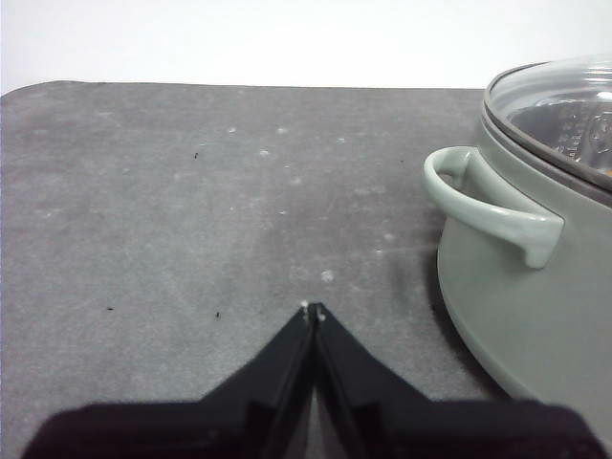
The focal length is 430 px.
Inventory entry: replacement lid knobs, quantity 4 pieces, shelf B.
**Find which of the bare dark grey table at (192, 211) and the surface at (582, 64) lies farther from the camera. Tell me briefly.**
The bare dark grey table at (192, 211), by depth.

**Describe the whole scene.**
A dark grey, slightly speckled table fills most of the view, with a plain white background behind it. A pale grey-green pot with a side handle and clear lid is cut off by the right edge. The dark fingers of a gripper reach in from the bottom.

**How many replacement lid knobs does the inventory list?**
4 pieces

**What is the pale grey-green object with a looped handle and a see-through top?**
It looks like a cooking pot or similar cooker with a clear lid.

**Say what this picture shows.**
A gripper points across a mostly empty dark grey tabletop, with a lidded grey-green pot partly in view on the right.

